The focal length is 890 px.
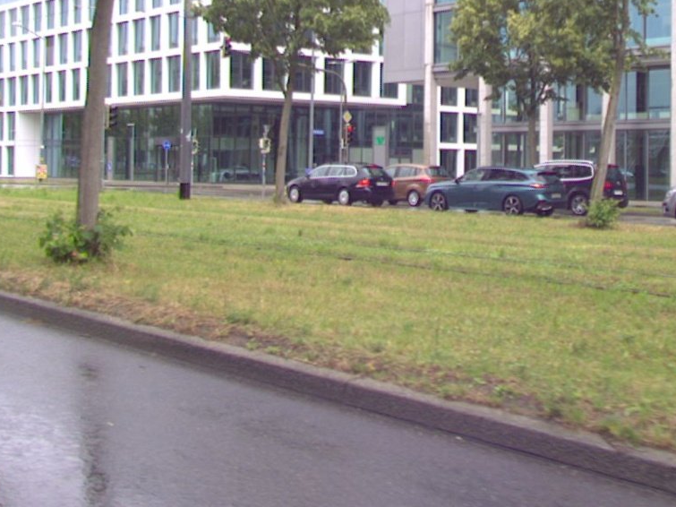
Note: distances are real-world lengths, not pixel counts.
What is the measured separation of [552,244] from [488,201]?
1175cm

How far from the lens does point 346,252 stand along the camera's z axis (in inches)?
493

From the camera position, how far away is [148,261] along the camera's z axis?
12.0 meters

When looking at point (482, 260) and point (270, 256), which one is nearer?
point (482, 260)

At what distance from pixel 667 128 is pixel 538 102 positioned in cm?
1299

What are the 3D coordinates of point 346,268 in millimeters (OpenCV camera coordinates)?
(113, 161, 10882)

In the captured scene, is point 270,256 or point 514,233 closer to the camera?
point 270,256

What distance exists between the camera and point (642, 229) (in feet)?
56.9

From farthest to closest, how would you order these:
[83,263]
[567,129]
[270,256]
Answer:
[567,129], [270,256], [83,263]

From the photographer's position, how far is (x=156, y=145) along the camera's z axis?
75105 mm

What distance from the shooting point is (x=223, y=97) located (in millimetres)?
66496

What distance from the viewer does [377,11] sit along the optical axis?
2383 centimetres

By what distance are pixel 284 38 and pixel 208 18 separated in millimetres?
2183

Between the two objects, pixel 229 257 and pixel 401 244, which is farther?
pixel 401 244

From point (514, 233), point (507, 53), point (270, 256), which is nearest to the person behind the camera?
point (270, 256)

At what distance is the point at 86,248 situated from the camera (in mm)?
10339

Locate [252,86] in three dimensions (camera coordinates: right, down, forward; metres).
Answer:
(-6.52, -12.43, 68.18)

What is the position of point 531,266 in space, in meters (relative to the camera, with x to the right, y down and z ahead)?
(2.41, 0.16, 11.01)

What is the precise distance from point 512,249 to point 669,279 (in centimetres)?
362

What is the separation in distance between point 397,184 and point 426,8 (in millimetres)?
21999

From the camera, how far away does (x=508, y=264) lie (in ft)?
35.6

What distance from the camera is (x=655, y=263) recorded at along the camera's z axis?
36.7ft

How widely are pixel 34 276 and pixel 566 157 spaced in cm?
4143
